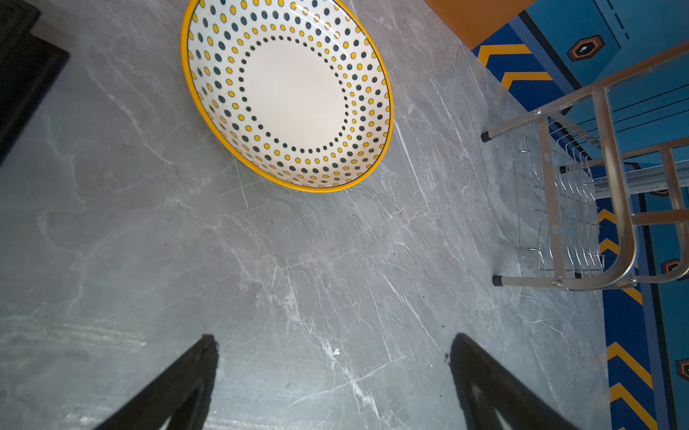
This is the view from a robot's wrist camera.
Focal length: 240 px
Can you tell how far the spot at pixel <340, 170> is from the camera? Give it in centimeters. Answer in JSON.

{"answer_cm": 24.8}

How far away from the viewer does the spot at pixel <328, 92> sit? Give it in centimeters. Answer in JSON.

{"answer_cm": 26.2}

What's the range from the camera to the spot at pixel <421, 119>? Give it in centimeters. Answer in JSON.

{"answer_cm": 35.1}

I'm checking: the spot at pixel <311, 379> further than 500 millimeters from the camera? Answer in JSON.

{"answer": false}

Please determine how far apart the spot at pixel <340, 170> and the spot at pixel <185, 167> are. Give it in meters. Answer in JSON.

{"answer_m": 0.138}

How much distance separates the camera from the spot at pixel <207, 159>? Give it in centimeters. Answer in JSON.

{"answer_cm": 20.6}

